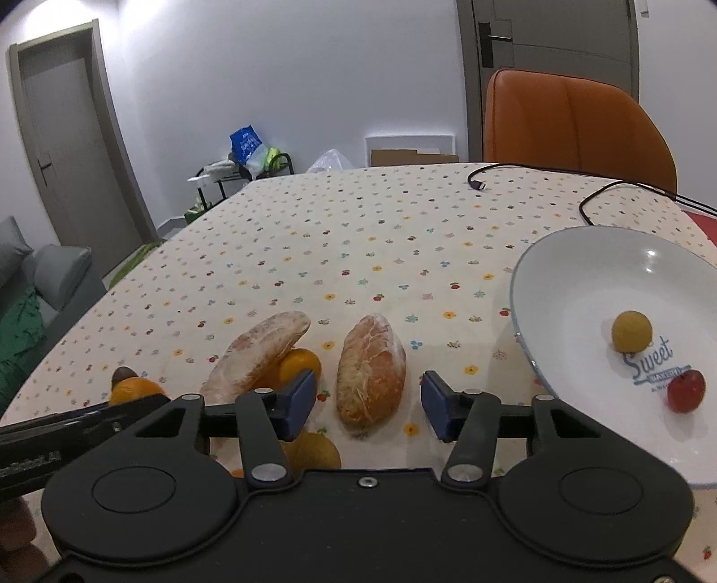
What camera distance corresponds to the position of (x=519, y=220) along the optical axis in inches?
11.89

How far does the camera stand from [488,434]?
70 mm

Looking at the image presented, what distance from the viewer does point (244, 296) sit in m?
0.262

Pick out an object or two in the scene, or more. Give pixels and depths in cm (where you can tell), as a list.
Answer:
- pale pink-orange peeled pomelo segment [370,371]: 16.3 cm
- small orange fruit [298,363]
- small yellow round fruit [632,332]: 14.6 cm
- small red fruit [685,389]
- white ceramic plate [582,269]: 19.7 cm

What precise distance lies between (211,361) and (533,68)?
1.631 m

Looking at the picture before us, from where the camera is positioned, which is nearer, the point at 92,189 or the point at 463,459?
the point at 463,459

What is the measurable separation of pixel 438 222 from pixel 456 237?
35 millimetres

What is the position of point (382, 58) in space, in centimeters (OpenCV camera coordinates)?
(6.9, -113.0, 129.9)

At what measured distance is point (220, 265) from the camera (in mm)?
312

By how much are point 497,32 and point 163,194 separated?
98.97 inches

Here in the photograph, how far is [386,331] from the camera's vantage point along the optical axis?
181 millimetres

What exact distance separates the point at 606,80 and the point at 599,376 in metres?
1.649

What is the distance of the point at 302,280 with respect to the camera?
26.9 centimetres

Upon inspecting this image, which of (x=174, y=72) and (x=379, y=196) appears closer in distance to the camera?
(x=379, y=196)

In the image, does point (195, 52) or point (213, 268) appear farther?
point (195, 52)

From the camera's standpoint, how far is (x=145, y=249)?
2.217 m

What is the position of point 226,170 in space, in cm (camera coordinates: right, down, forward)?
(-83.3, -74.2, 174.5)

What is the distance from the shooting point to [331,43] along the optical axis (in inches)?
51.13
